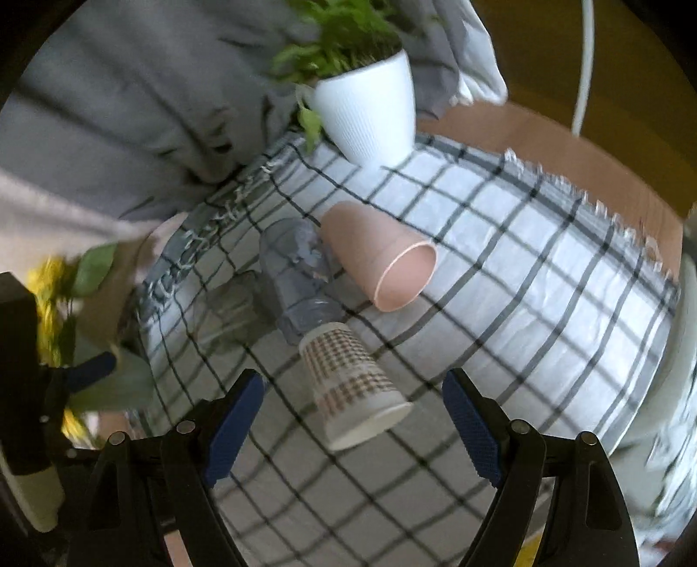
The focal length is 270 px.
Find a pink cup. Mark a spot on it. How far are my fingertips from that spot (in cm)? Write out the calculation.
Where the fingertips would meet: pixel (353, 373), depth: about 12.9 cm
Pink cup: pixel (388, 258), depth: about 20.3 cm
Ahead = object depth - fingertip depth = 20.3 - 12.9 = 7.4 cm
Right of the fingertips: about 2.7 cm
Down from the fingertips: about -6.8 cm
Distance = sqrt(ahead^2 + right^2 + down^2) = sqrt(7.4^2 + 2.7^2 + (-6.8)^2) = 10.4 cm
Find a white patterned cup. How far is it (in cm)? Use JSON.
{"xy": [359, 402], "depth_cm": 17.6}
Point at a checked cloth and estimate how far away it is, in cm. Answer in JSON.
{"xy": [543, 298], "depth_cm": 21.4}
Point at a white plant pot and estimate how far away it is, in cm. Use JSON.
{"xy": [366, 109], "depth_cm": 24.3}
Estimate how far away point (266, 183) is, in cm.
40.2
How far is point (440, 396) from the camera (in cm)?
21.8
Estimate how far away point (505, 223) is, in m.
0.253
